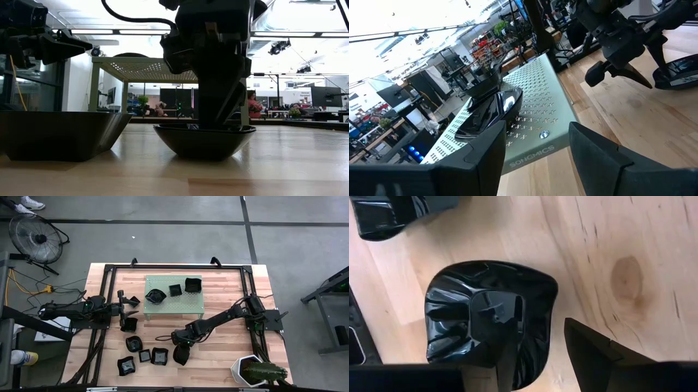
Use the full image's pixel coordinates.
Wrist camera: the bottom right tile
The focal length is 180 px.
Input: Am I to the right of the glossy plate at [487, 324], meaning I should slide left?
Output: Yes.
